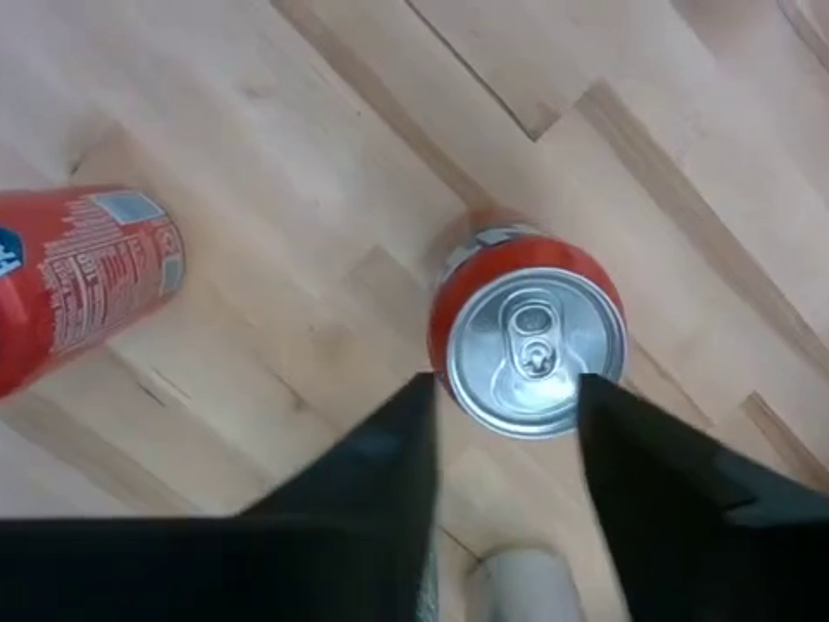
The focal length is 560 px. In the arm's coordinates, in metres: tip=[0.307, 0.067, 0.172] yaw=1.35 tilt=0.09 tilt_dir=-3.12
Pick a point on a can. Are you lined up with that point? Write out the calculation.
Can: pixel (50, 265)
Spot straight below the gripper: (509, 319)
Gap right in the picture ≈ -0.144 m
Gap up in the picture ≈ 0.011 m
Picture right, in the arm's axes = (cos(yaw), sin(yaw)) = (cos(1.35), sin(1.35)) = (0.219, 0.976)
Picture up, in the arm's axes = (-sin(yaw), cos(yaw)) = (-0.976, 0.219)
Move = gap right · picture right + gap up · picture up = -0.144 · (0.219, 0.976) + 0.011 · (-0.976, 0.219) = (-0.042, -0.138) m
New position = tip + move = (0.307, 0.067) + (-0.042, -0.138) = (0.265, -0.071) m
Distance to move = √((-0.042)² + (-0.138)²) = 0.144 m
Lined up (within 0.02 m)? 0.144 ≥ 0.02, so no
